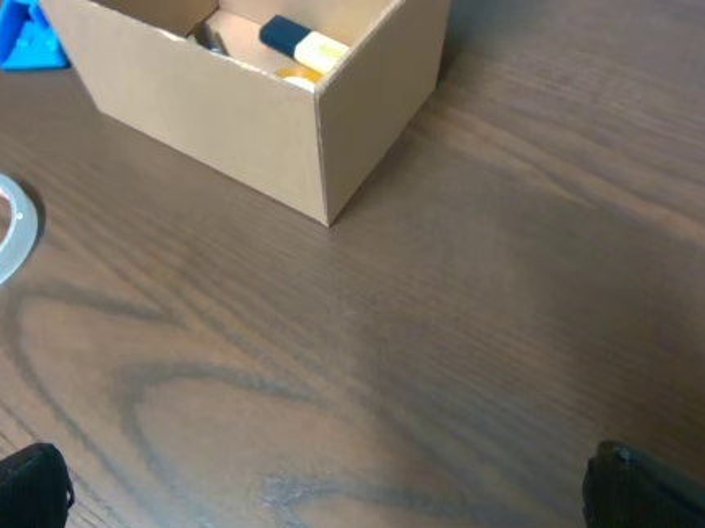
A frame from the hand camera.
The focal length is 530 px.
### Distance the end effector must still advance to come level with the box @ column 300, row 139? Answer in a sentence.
Ignoring sideways offset, the box @ column 300, row 139 is ahead of the fingertips along the tool axis by 19.1 centimetres.

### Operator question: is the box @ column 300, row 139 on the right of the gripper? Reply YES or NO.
NO

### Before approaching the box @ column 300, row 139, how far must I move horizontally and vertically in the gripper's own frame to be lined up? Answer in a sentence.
To center the box @ column 300, row 139 on the tool axis, the gripper moves 1.2 centimetres left and 3.2 centimetres up.

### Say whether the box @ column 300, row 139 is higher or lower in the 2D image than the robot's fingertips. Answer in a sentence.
In the 2D image, the box @ column 300, row 139 appears higher than the robot's fingertips.

